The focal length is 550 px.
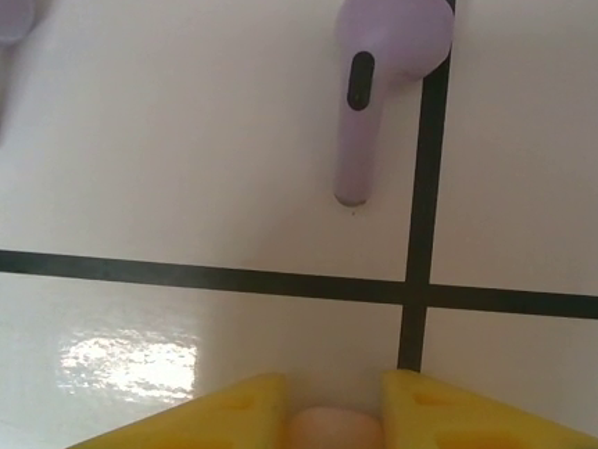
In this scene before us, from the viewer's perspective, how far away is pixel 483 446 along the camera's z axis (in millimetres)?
71

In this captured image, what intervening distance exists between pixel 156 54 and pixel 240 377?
0.06 metres

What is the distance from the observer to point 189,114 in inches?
3.47

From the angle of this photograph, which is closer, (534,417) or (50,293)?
(534,417)

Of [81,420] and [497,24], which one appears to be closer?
[497,24]

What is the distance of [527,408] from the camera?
0.09 m

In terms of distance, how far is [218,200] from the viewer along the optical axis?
0.09m

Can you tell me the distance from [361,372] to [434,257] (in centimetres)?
2.3

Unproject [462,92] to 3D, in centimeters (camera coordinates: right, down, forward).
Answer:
(2.5, -2.1, 8.3)

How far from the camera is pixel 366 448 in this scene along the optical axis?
0.09 meters

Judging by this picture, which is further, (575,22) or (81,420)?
(81,420)

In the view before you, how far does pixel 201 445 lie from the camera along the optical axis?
0.07 m

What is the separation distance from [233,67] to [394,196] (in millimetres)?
33

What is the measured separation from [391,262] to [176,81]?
45 millimetres

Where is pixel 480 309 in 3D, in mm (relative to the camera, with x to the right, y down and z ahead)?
(30, 14, 90)

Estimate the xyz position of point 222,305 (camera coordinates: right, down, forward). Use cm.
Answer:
(-1.3, 1.4, 9.4)

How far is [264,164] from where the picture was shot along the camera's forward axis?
89mm

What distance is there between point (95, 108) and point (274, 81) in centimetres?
3.0

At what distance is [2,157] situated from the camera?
0.304 feet

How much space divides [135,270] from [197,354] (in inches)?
0.70

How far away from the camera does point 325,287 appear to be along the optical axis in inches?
3.61
